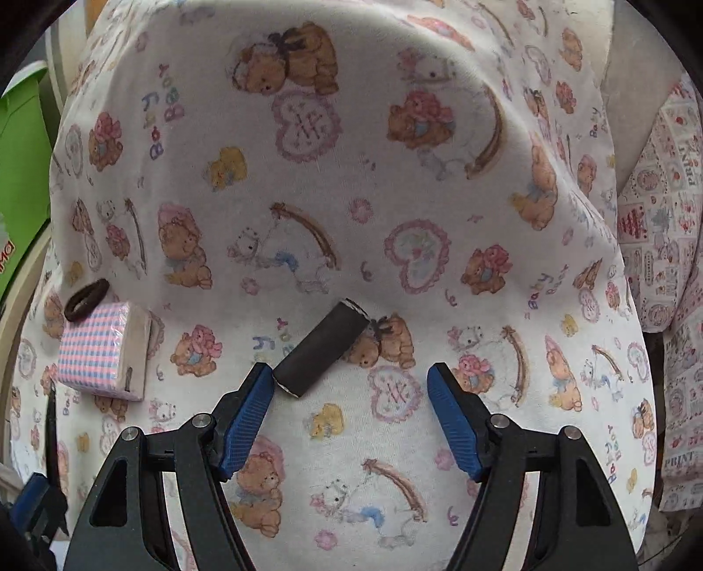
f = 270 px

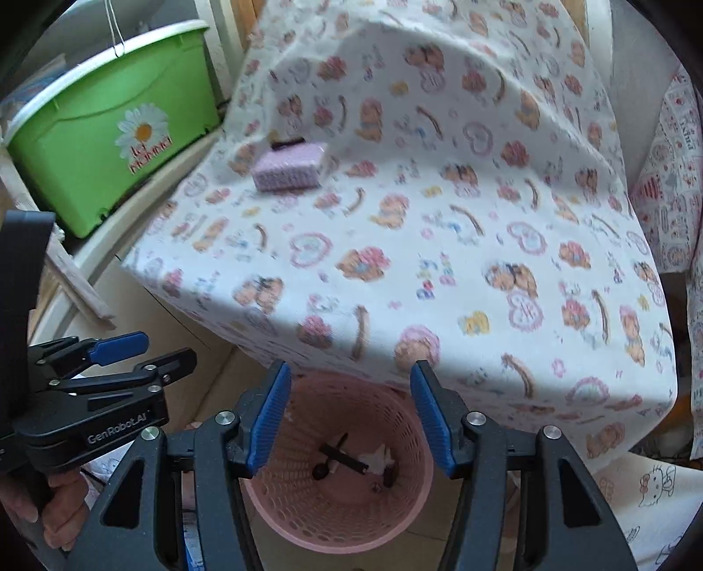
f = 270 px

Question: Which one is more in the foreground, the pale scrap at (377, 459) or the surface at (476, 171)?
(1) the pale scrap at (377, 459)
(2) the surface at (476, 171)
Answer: 2

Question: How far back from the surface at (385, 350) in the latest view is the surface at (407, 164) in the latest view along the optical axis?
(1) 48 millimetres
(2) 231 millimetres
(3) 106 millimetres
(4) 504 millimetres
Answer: 3

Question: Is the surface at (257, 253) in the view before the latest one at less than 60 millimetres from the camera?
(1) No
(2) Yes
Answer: 1

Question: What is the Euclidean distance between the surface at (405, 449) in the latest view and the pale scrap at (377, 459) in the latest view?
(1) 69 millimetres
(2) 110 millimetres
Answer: 2

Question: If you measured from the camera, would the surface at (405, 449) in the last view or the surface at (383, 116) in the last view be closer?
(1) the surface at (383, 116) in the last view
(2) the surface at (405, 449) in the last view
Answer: 1

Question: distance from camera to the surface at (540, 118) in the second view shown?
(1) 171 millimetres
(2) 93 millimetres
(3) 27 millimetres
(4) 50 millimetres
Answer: 1

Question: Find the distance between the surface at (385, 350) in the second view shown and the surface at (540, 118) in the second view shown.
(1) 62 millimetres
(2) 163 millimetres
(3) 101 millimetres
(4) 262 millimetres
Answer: 4

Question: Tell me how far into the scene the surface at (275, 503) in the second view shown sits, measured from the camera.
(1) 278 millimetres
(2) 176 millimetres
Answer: 1

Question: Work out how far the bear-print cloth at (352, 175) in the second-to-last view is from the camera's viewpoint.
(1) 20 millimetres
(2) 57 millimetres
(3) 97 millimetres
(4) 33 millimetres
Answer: 3

